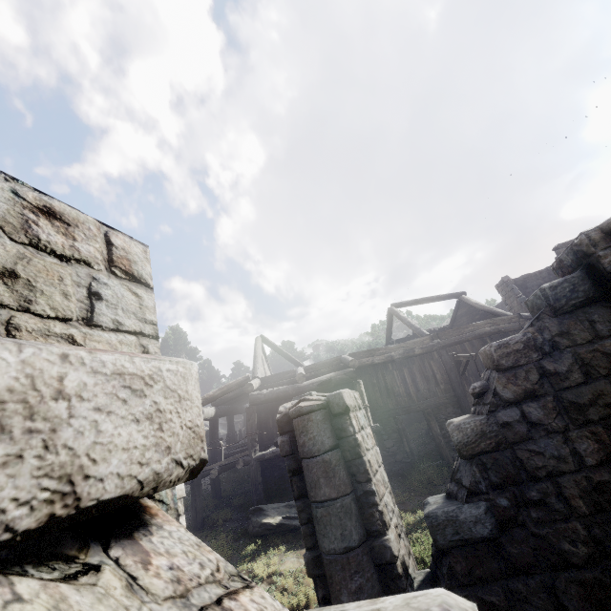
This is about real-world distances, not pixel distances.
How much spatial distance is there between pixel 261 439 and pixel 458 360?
365 inches

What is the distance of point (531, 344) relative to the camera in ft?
14.5

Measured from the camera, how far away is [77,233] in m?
1.58

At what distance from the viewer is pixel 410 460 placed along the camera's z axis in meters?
13.5

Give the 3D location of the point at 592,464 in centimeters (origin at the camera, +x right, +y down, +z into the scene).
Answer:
(365, 202, 389)

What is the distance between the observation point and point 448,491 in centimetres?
487

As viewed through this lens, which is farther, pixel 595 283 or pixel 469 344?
pixel 469 344

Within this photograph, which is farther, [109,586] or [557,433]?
[557,433]

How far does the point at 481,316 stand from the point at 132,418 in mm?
21019

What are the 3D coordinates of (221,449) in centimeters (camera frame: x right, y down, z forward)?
(-329, 565, 1202)

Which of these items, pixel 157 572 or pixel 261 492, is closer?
pixel 157 572

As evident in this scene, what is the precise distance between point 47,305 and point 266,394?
1181 centimetres

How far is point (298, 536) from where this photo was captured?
9.38 m

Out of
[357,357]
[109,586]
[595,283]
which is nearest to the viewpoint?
[109,586]

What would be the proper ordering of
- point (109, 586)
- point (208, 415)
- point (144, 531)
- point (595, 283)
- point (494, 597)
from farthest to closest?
point (208, 415) > point (595, 283) > point (494, 597) > point (144, 531) > point (109, 586)

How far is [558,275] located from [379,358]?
33.5 feet

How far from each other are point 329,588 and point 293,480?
1396 millimetres

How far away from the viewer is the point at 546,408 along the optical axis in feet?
13.8

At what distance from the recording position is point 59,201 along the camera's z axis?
61.0 inches

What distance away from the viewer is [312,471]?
15.0 feet

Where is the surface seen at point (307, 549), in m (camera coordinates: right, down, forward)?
(0.04, 3.67, 4.60)

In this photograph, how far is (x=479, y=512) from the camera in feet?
13.5

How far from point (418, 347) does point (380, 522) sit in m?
11.9
